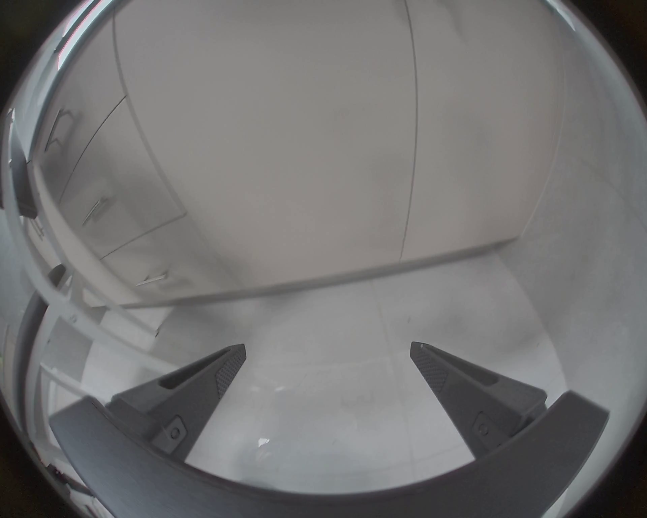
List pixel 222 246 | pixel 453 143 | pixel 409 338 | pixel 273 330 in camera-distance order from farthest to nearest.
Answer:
pixel 273 330, pixel 409 338, pixel 222 246, pixel 453 143

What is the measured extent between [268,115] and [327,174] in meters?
0.109

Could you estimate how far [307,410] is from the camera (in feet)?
0.961

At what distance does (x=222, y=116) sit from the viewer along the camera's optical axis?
15.7 centimetres

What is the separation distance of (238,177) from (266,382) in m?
0.423

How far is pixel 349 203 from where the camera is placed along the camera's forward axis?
0.858 feet

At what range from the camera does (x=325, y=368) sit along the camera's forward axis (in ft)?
1.150

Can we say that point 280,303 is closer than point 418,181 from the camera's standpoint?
No

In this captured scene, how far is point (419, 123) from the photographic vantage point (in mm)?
175

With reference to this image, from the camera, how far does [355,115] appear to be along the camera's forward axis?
173mm

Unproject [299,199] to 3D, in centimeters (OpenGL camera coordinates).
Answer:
(-3.7, 8.9, -25.3)

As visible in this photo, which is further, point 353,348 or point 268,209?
point 353,348

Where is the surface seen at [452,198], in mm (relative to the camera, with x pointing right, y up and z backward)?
(227, 107, -255)

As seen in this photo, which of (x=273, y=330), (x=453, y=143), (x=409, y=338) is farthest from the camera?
(x=273, y=330)

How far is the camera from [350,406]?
11.34 inches

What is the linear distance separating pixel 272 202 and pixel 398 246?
24.9 cm

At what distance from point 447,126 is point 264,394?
0.600 metres

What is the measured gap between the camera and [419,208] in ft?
0.889

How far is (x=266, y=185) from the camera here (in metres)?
0.231

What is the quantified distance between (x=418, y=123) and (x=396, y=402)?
475 mm

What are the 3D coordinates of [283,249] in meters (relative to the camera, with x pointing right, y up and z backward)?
(-0.075, 0.019, -0.321)

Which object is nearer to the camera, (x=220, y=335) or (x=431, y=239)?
(x=431, y=239)

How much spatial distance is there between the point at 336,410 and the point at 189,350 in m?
0.465
